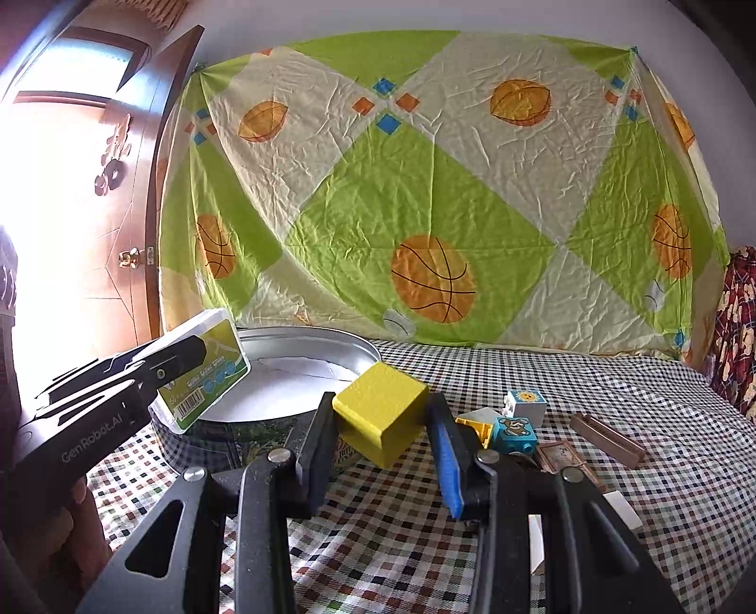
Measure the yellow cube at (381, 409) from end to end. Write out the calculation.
Actual span: about 3.5 cm
Edges: (354, 450), (406, 374)
Span in pixels = sqrt((406 - 354)^2 + (450 - 374)^2) = 92 px
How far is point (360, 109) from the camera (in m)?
0.469
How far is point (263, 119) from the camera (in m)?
0.512
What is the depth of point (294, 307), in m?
0.614
